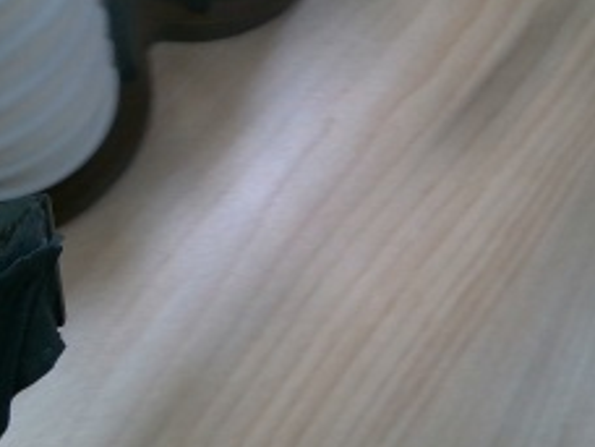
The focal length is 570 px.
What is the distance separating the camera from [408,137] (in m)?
0.20

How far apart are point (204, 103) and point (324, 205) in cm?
5.6

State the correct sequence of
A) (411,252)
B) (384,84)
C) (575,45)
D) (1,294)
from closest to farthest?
(1,294) → (411,252) → (384,84) → (575,45)

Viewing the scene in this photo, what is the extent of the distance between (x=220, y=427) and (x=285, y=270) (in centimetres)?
5.0

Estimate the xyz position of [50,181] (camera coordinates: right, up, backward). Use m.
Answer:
(-0.072, 0.012, -0.162)

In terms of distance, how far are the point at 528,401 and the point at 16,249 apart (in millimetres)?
157

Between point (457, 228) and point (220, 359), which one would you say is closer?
point (220, 359)

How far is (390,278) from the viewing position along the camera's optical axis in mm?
185

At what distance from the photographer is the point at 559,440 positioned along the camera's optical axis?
17.5cm

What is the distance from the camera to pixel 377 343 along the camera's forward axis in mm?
177

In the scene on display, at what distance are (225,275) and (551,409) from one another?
0.357 feet

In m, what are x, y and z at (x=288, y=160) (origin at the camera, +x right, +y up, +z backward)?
(-0.003, 0.022, -0.194)

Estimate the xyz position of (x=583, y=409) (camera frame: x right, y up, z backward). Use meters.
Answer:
(0.089, -0.058, -0.179)

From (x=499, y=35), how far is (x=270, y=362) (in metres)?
0.16

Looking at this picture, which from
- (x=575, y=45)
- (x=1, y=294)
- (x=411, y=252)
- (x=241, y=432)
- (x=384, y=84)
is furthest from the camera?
(x=575, y=45)

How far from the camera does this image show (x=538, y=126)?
21.5 centimetres

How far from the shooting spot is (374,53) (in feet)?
0.71

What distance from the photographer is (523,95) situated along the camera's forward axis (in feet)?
0.72

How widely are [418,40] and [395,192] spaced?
0.221ft

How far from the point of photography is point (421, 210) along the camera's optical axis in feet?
0.64

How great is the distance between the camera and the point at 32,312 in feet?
0.26

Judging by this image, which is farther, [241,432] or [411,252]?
[411,252]

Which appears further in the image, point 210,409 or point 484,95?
point 484,95
